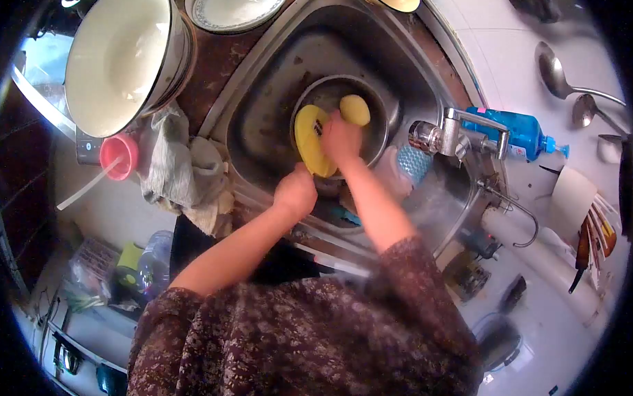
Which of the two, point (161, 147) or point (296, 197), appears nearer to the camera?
point (161, 147)

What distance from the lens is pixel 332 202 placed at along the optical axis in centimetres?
51.4

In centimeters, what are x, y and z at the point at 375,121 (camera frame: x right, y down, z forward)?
(14.7, -18.9, 48.9)

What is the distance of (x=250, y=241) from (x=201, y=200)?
0.100 meters

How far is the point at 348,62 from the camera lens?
45.5 cm

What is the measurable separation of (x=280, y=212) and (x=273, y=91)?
29.5cm

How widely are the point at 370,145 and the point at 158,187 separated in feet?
1.520

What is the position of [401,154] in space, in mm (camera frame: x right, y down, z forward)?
(198, -100, 458)

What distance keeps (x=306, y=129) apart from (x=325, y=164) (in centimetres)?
9.0

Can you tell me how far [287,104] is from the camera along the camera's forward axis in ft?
1.528

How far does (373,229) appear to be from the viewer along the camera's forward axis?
1.141ft

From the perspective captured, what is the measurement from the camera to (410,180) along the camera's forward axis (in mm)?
441

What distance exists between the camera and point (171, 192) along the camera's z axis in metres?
0.237

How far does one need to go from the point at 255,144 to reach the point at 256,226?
241mm

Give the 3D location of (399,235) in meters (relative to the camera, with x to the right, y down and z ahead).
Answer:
(0.137, 0.063, 0.330)

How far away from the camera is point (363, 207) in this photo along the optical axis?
0.366m

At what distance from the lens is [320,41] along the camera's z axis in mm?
416

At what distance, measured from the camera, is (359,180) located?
387mm

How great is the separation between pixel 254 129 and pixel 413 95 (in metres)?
0.430
